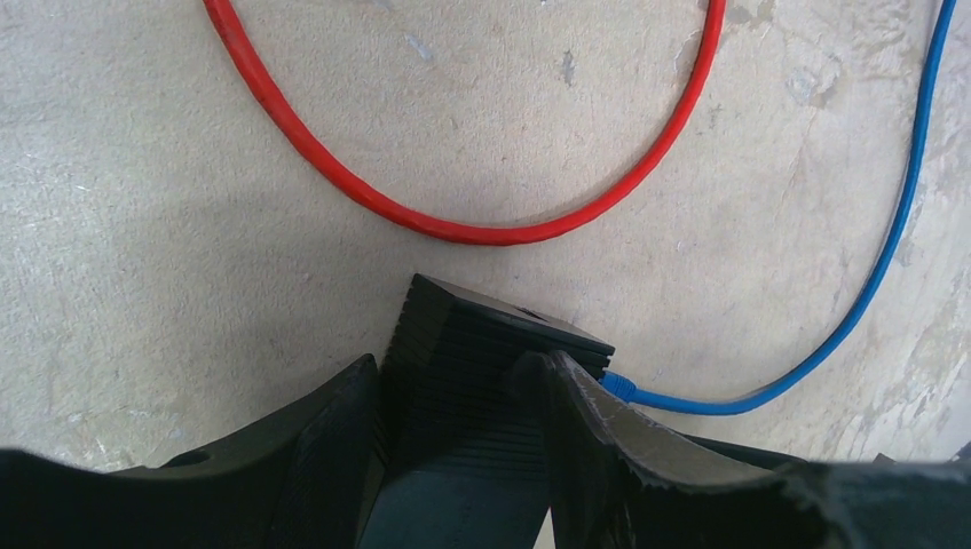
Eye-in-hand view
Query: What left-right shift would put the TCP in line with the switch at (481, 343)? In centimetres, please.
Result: right 0.5 cm
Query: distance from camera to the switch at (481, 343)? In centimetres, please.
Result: 13.9 cm
